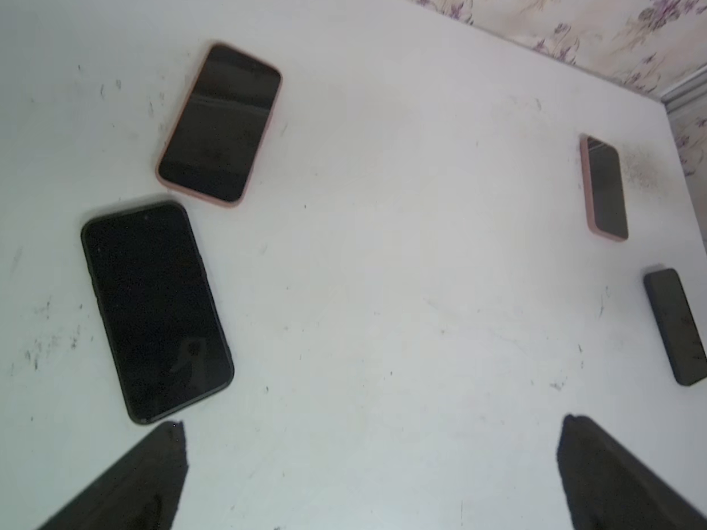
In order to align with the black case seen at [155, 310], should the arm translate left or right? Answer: To bring the tool in line with the black case seen at [155, 310], nudge it left.
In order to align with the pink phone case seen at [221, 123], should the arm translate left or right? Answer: To bring the tool in line with the pink phone case seen at [221, 123], nudge it left.
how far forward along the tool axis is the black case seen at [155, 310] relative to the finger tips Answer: Looking down the gripper's axis, the fingertips are behind the black case seen at [155, 310] by 0.174 meters.
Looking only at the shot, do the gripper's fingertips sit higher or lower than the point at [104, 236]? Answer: The gripper's fingertips are lower in the shot.
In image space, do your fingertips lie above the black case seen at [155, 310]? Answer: No.
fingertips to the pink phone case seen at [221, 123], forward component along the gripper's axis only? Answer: The forward offset of the pink phone case seen at [221, 123] from the gripper's fingertips along the approach axis is 0.296 meters.
